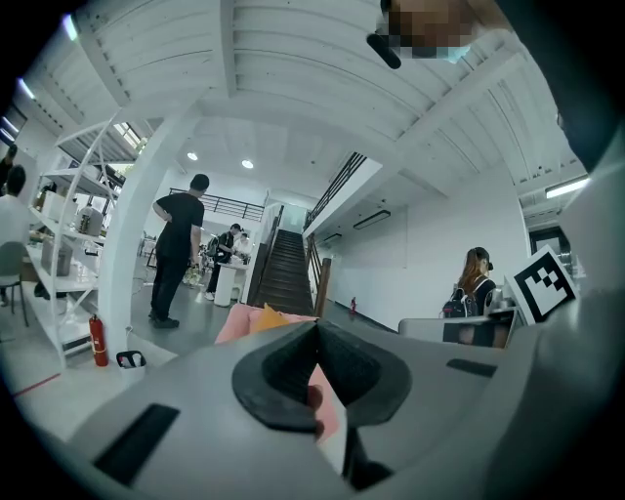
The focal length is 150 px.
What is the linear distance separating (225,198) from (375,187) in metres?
6.855

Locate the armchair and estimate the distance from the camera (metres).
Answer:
(234, 320), 0.817 metres

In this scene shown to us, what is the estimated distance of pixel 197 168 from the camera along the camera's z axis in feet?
19.422

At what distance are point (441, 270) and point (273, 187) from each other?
7.927 metres

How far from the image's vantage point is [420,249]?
7.753 ft

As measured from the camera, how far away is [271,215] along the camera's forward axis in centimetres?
380.4

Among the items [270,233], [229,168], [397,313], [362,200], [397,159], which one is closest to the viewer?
[397,159]

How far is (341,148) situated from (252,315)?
5.776m

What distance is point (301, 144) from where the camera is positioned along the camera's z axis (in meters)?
4.804

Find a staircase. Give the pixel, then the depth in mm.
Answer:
(283, 273), 4039 mm

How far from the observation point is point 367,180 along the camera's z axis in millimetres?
2043

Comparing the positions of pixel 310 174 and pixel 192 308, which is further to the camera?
pixel 310 174

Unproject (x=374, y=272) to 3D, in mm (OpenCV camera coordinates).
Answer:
(1485, 544, 3492)

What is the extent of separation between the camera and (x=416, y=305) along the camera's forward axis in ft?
7.163

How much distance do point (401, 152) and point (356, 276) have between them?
334.0 cm

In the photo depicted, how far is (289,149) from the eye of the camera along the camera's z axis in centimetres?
515.6

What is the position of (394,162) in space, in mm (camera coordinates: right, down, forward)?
(990, -1100, 1556)

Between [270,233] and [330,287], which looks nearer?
[270,233]

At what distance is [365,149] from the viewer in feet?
4.902
